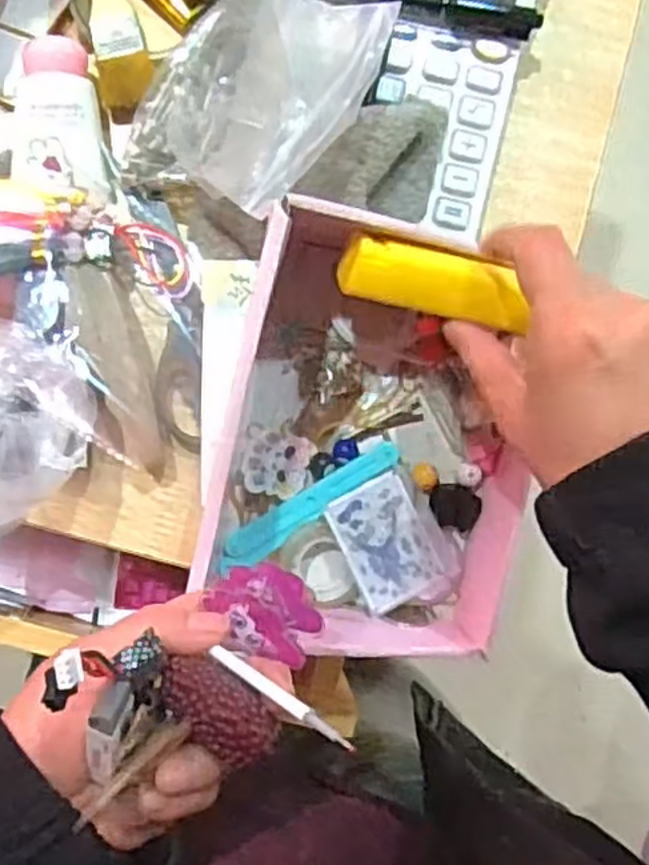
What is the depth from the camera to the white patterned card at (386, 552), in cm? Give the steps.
Edge pixels: (367, 482), (428, 601)
Real span across the line of sight ≈ 6.6 cm
Apparent span = √((428 - 367)² + (601 - 482)²) = 134 px
Focal length ≈ 830 px
Distance from the camera = focal length × real span / apparent span = 830 × 6.6 / 134 = 40.9 cm
